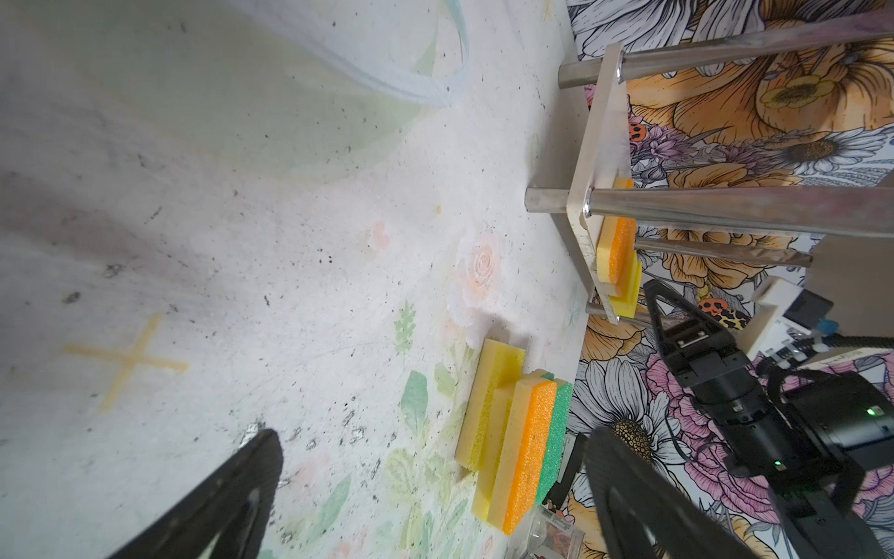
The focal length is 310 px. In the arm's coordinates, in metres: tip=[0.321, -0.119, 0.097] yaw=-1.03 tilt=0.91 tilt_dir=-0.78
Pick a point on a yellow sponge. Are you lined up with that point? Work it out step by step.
Yellow sponge: pixel (501, 362)
Where the gripper would land, going straight down: (288, 349)
Offset right in the picture ~ 0.191 m
Offset up in the picture ~ -0.089 m
Picture right, in the arm's axes = (cos(yaw), sin(yaw)) = (cos(-1.03), sin(-1.03)) = (0.515, -0.857)
Picture up, in the arm's axes = (-sin(yaw), cos(yaw)) = (0.857, 0.515)
Move = offset right * picture right + offset up * picture up = 0.191 * (0.515, -0.857) + (-0.089) * (0.857, 0.515) = (0.022, -0.210) m
Goal = tip + move = (0.321, -0.119) + (0.022, -0.210) = (0.343, -0.329) m
Length of the move = sqrt(0.022**2 + (-0.210)**2) = 0.211 m
Lined up (within 0.02 m)? 0.211 >= 0.02, so no
